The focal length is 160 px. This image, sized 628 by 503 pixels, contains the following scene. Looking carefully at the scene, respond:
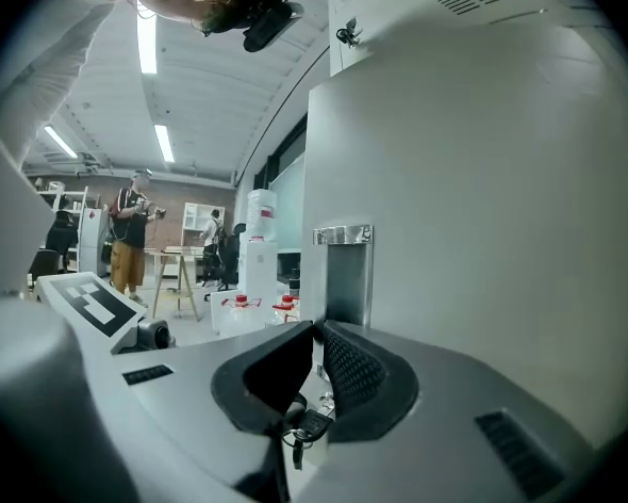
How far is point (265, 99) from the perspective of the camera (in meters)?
1.693

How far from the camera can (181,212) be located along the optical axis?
10.820 ft

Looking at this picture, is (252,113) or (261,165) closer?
(252,113)

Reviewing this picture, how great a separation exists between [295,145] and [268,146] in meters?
0.691

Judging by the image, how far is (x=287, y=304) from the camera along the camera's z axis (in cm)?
91.0

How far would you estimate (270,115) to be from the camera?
186.3 centimetres

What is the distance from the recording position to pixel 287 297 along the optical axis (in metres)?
0.974

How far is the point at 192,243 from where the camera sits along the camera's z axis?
3.495 metres

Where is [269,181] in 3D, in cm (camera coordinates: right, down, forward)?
(-84.0, -130.9, 282.1)

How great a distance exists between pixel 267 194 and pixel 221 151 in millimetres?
2656

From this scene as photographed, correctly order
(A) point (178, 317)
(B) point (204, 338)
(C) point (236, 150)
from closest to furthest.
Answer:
(B) point (204, 338) < (A) point (178, 317) < (C) point (236, 150)

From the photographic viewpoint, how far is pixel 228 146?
2685 mm

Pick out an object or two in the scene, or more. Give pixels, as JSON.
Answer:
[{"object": "locker door", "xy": [488, 204]}]

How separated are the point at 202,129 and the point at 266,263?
2.839 m

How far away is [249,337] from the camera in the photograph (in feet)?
0.278

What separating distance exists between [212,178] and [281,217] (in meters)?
2.874

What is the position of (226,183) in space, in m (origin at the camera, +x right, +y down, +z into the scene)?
(-2.354, -1.774, 3.780)

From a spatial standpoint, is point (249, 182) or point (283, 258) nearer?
point (283, 258)
